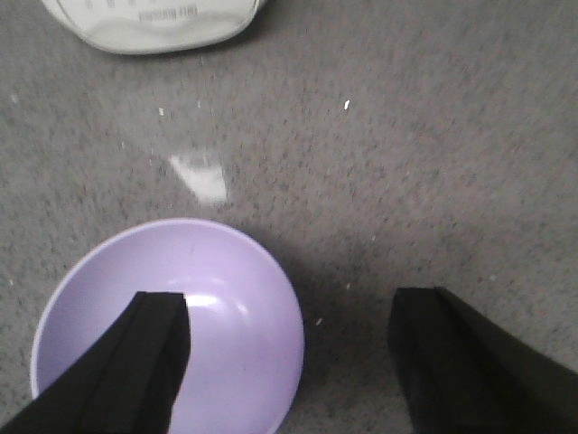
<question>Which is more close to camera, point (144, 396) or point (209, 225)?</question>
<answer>Point (144, 396).</answer>
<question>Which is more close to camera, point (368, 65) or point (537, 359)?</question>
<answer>Point (537, 359).</answer>
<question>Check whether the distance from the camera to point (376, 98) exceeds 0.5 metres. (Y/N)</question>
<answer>N.</answer>
